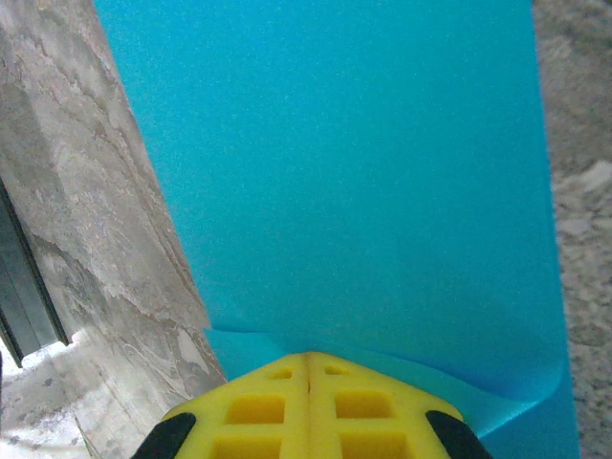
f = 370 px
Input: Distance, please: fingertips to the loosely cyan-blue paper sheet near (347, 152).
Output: 5.6 centimeters
